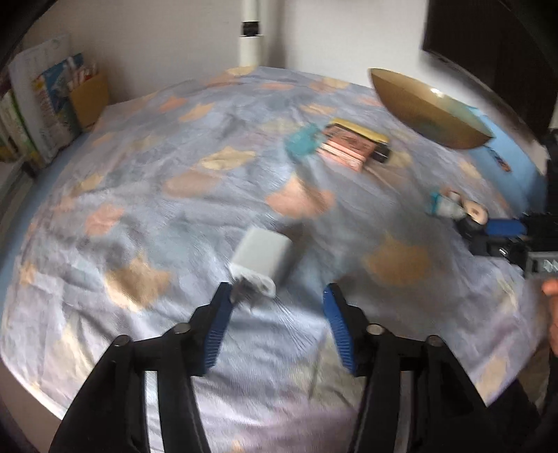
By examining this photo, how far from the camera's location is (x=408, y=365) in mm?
58

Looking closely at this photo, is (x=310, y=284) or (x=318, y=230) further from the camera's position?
(x=318, y=230)

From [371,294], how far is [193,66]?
49.9 cm

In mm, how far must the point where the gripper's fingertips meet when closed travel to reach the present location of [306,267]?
23

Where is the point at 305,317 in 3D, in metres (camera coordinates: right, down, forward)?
(0.016, 0.048, 0.114)

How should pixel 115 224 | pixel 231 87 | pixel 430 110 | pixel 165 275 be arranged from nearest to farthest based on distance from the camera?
1. pixel 165 275
2. pixel 115 224
3. pixel 430 110
4. pixel 231 87

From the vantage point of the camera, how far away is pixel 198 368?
0.208 ft

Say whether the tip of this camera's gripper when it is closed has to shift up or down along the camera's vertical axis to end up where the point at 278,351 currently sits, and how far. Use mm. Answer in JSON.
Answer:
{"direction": "down", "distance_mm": 29}

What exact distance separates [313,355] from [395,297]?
2.55 inches

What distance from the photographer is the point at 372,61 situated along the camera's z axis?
0.330m

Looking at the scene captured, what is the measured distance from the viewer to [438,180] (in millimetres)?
197

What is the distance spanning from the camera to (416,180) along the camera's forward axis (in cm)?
19.2

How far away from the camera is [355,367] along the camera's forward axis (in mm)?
62

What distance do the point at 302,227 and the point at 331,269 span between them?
0.037 m

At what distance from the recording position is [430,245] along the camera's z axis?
144mm

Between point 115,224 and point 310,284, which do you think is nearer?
point 310,284

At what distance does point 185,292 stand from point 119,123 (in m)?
0.371

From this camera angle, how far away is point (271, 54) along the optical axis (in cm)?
33.1

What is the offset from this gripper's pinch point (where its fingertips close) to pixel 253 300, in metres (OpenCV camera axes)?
(-0.013, 0.005, -0.011)

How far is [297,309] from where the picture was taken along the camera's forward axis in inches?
4.60

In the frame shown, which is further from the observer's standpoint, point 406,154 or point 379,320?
point 406,154

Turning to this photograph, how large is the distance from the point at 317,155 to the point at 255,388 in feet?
0.666

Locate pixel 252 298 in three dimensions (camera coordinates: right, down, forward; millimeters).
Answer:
(-14, 38, 120)

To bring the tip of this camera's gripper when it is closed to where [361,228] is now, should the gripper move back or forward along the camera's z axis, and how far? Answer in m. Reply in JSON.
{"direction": "forward", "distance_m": 0.022}

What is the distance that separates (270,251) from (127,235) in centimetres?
12.2

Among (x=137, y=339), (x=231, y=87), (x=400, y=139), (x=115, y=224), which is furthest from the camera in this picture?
(x=231, y=87)

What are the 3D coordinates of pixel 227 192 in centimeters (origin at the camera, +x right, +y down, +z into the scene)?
(-4.0, -3.3, 17.1)
